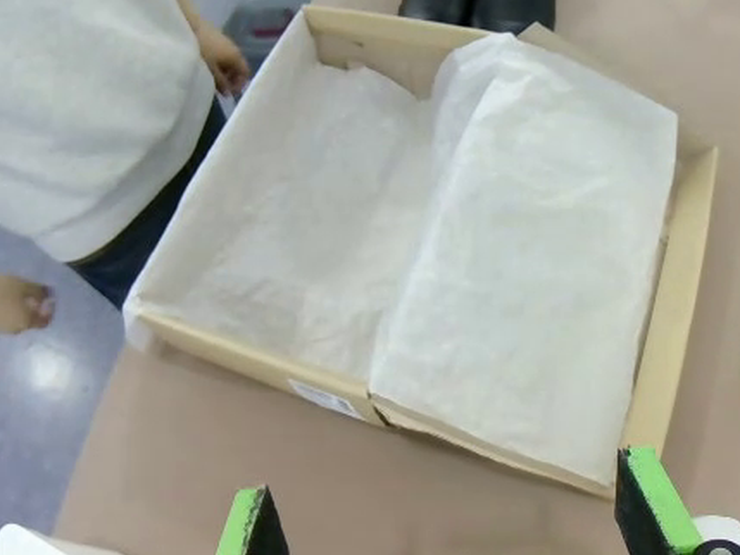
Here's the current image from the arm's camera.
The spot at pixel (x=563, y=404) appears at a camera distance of 412 millimetres.
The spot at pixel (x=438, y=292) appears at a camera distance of 407 millimetres.
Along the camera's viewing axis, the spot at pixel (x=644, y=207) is 459 millimetres out.
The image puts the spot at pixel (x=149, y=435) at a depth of 534 millimetres.
